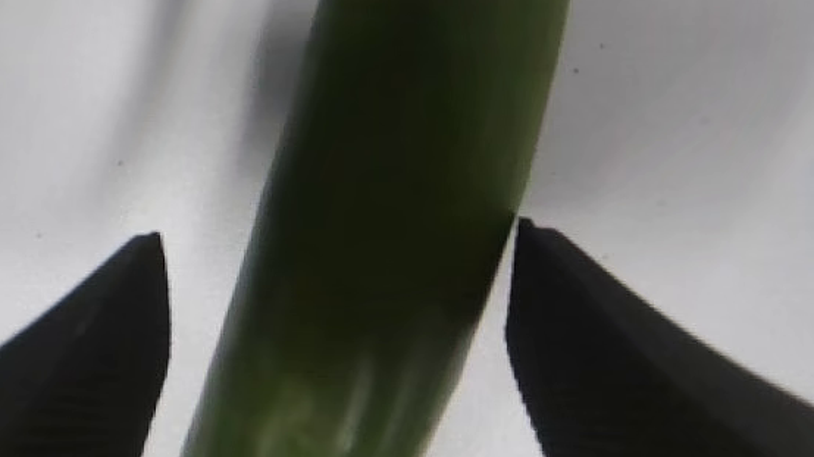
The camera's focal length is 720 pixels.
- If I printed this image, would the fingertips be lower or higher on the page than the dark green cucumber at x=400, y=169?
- Lower.
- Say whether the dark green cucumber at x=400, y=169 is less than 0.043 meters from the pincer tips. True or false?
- True.
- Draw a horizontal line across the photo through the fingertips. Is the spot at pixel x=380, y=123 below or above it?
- Above.
